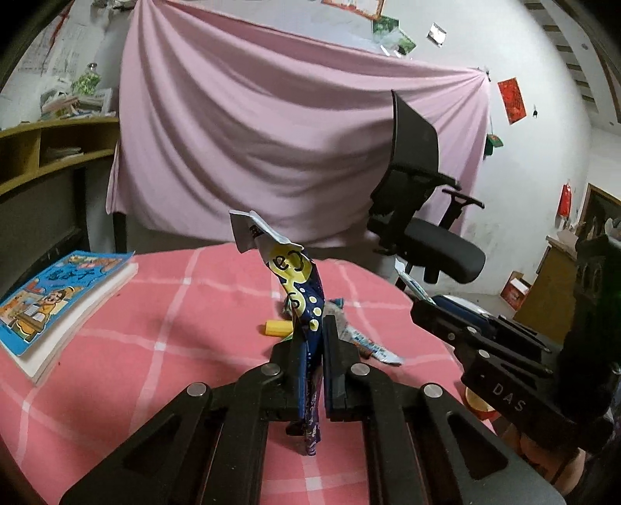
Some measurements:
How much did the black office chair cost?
Can't tell from the photo.

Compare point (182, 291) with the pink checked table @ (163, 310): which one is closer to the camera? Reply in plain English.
The pink checked table @ (163, 310), I think.

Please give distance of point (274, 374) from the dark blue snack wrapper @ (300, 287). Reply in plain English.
4.2 centimetres or so.

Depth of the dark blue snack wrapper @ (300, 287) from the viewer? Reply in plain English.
Looks like 10.5 centimetres.

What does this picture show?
A black gripper holds a shiny wrapper above a table with a pink checked cloth, in a room with an office chair and a pink sheet hung across the back.

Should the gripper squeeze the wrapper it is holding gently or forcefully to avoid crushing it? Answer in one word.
Gently

